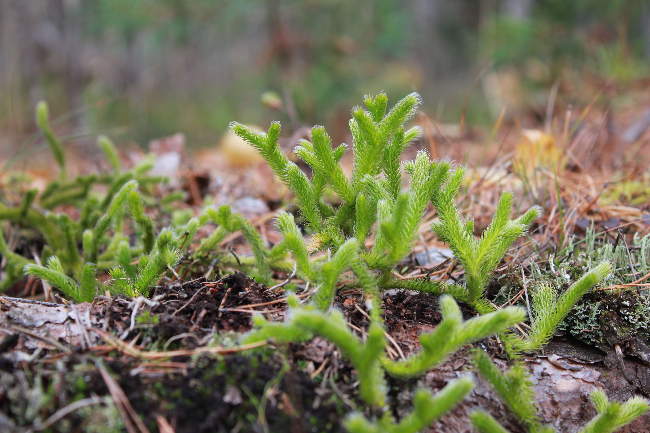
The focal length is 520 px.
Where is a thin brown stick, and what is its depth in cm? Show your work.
Pixel: (170, 354)
Edge pixels: (88, 329), (265, 344)
Size in the image = √((265 − 88)² + (344 − 329)²) = 178 px
Real size ≈ 6.6 cm
Distance from the camera = focal length × real size / size in the image = 520 × 6.6 / 178 = 19.3 cm
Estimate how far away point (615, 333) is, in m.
0.237
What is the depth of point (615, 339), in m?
0.236
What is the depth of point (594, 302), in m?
0.243
